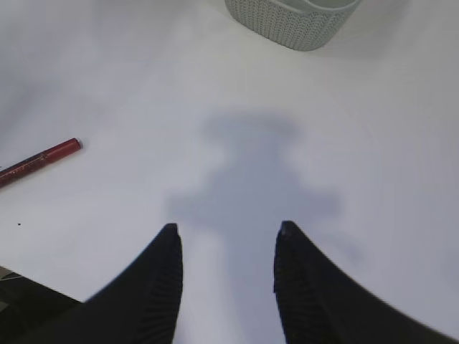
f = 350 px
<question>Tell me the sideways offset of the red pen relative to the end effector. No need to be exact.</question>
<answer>left: 0.18 m</answer>
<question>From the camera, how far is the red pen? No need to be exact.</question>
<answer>0.35 m</answer>
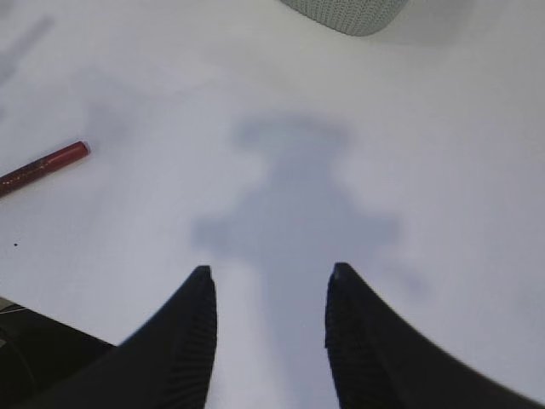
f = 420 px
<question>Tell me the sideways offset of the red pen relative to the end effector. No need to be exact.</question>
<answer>left: 0.18 m</answer>
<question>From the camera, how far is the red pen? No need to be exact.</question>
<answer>0.34 m</answer>
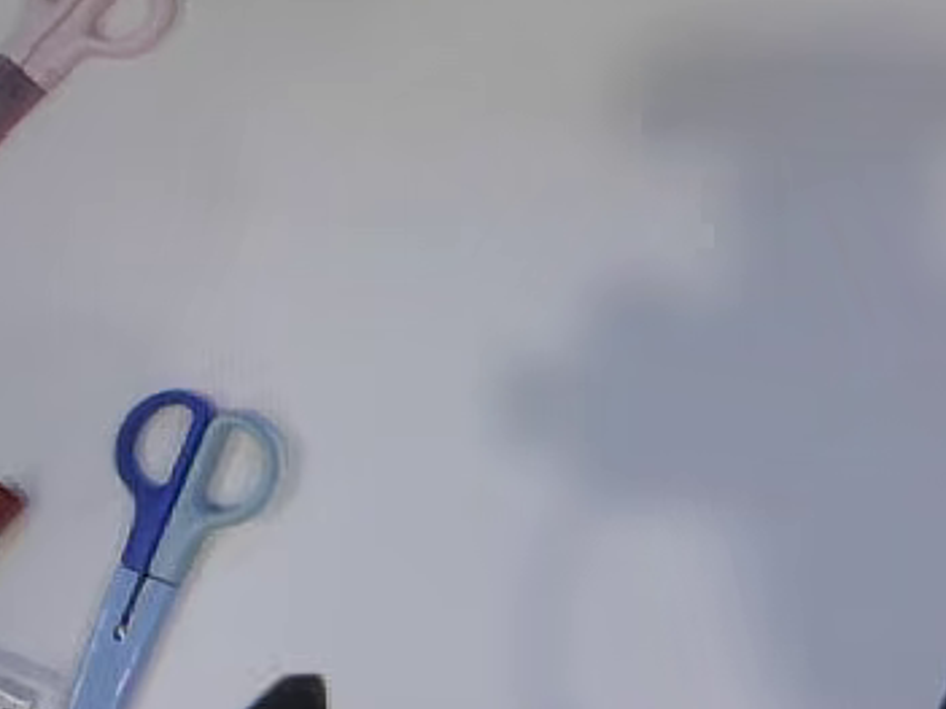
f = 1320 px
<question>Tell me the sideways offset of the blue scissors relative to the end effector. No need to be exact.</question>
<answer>left: 0.13 m</answer>
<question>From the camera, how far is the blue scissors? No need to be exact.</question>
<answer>0.39 m</answer>
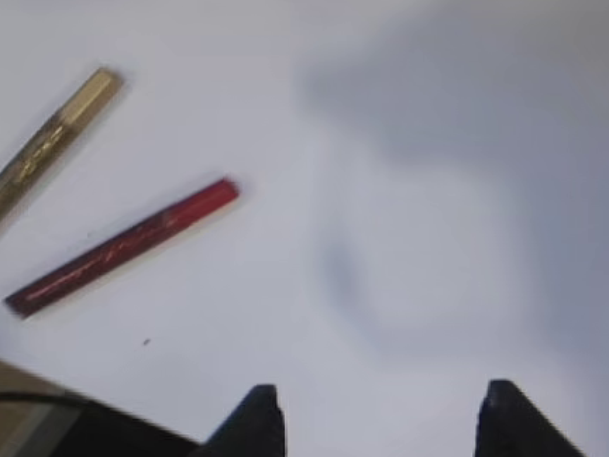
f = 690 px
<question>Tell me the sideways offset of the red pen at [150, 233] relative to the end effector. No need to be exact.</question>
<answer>left: 0.11 m</answer>
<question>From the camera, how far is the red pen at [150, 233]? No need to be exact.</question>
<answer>0.34 m</answer>
